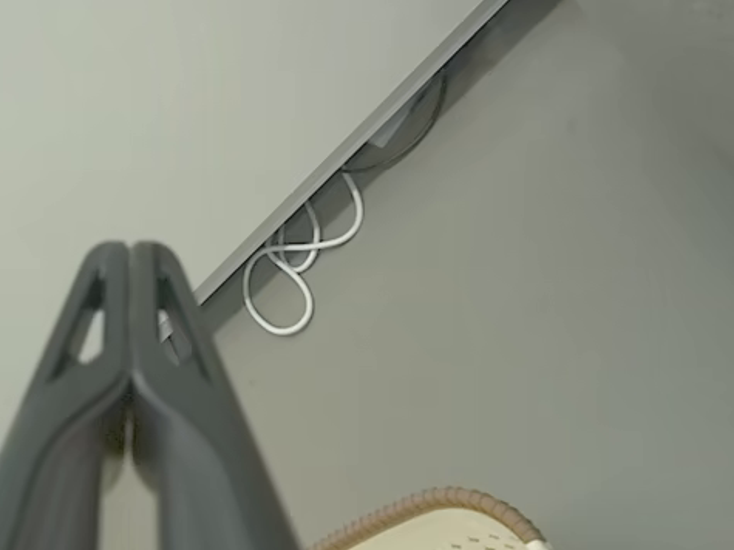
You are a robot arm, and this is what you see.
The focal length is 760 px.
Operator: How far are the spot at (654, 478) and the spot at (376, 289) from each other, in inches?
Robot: 12.9 inches.
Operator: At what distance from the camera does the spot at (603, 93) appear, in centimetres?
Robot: 75.4 centimetres.
